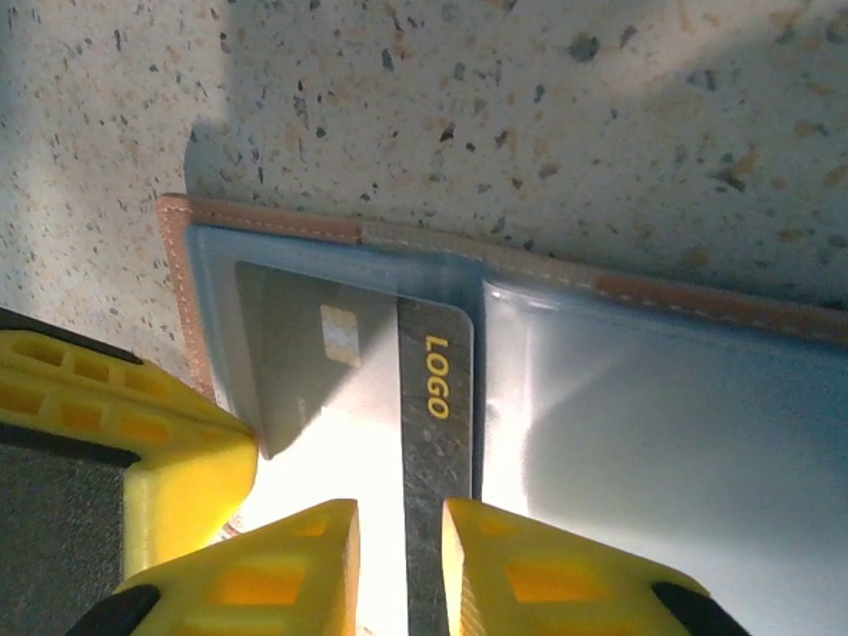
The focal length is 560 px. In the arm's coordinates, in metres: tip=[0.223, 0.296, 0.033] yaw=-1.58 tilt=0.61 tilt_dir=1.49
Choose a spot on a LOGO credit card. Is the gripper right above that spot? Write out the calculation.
LOGO credit card: pixel (363, 385)
Spot straight below the gripper: (449, 473)
Error right in the picture ≈ -0.019 m
Error up in the picture ≈ 0.013 m
Picture right, in the arm's axes = (cos(yaw), sin(yaw)) = (cos(-1.58), sin(-1.58)) = (-0.009, -1.000)
Picture up, in the arm's axes = (-sin(yaw), cos(yaw)) = (1.000, -0.009)
Move = error right × picture right + error up × picture up = -0.019 × (-0.009, -1.000) + 0.013 × (1.000, -0.009) = (0.013, 0.019) m
New position = tip + move = (0.223, 0.296) + (0.013, 0.019) = (0.236, 0.315) m
Length of the move = √(0.013² + 0.019²) = 0.023 m
Lined up (within 0.02 m)? 0.023 ≥ 0.02, so no
